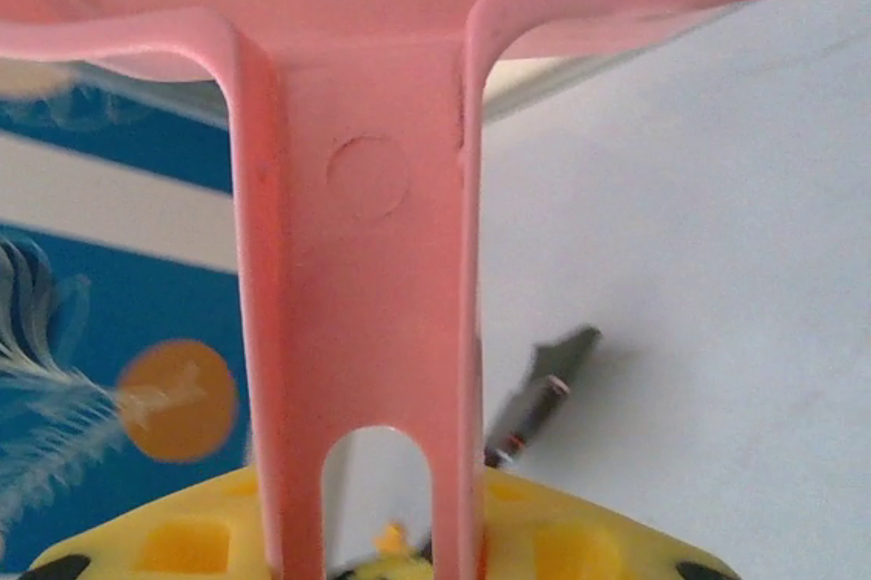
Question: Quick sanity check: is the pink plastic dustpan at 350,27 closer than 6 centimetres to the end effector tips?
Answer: nope

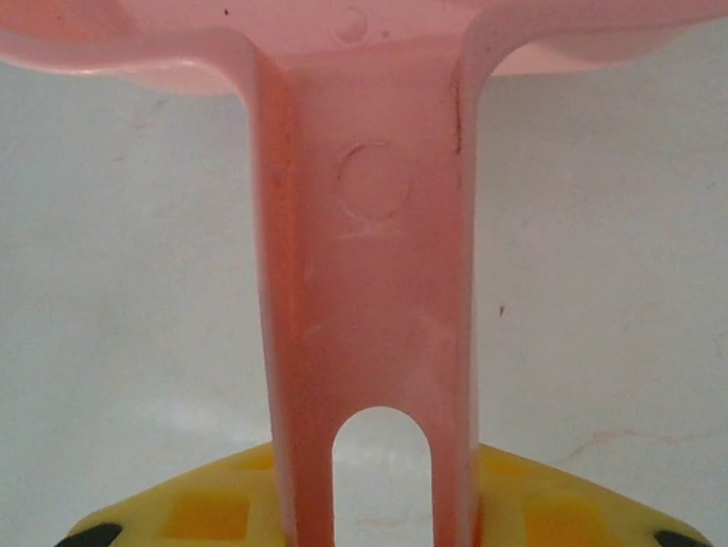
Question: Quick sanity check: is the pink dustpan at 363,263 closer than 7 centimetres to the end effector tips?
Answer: yep

